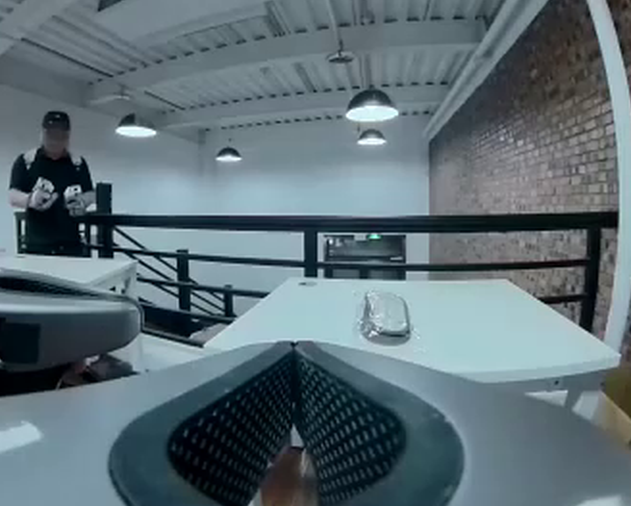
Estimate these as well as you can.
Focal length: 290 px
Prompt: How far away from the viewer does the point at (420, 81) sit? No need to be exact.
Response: Roughly 4.1 m

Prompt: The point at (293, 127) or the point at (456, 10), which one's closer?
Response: The point at (456, 10)

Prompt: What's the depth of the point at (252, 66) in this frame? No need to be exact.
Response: Roughly 2.9 m

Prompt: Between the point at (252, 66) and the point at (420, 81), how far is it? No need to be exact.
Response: Roughly 2.8 m

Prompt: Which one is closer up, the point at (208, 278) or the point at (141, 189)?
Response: The point at (141, 189)

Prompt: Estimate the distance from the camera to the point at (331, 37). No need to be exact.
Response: Roughly 2.6 m

